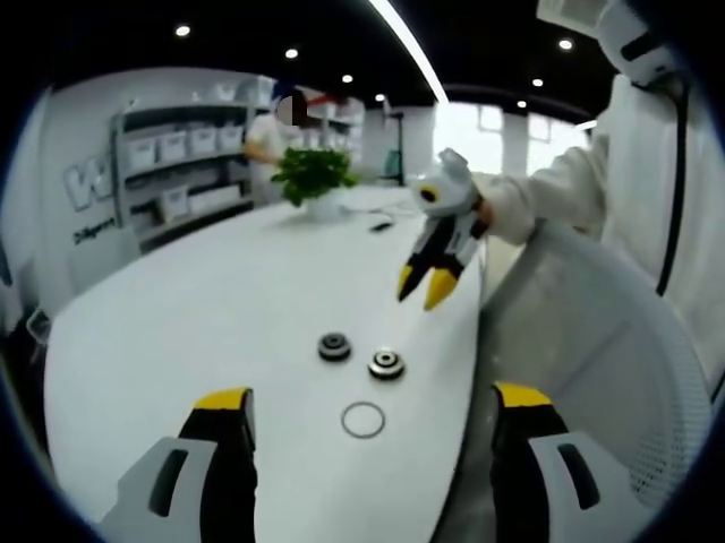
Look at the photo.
Q: How far into the scene is pixel column 460, row 120, counting from the camera in cm? Leave out the unit.
A: 401.5
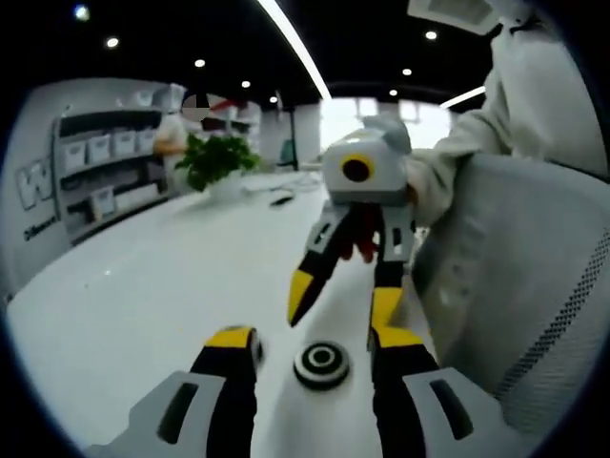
Q: How far into the scene is pixel column 396, row 259, counting from the camera in cm? Leave out the unit.
A: 14.8
